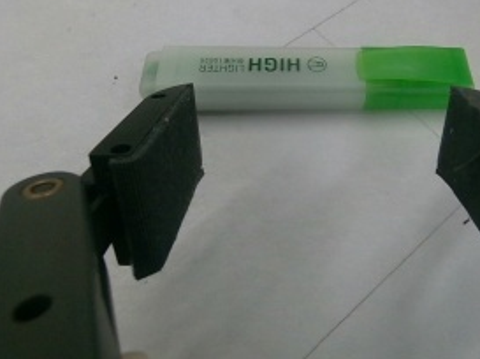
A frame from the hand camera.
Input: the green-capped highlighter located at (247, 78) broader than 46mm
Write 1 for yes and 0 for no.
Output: 0
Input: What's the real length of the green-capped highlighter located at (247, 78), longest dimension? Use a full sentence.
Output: The physical length of the green-capped highlighter located at (247, 78) comes to roughly 120mm.
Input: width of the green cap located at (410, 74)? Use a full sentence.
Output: The width across the green cap located at (410, 74) works out to 23mm.
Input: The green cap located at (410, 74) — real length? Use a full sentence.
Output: At its longest, the green cap located at (410, 74) measures roughly 41mm.
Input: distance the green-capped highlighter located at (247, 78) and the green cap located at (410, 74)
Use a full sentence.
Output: Between the green-capped highlighter located at (247, 78) and the green cap located at (410, 74), the distance is 59mm.
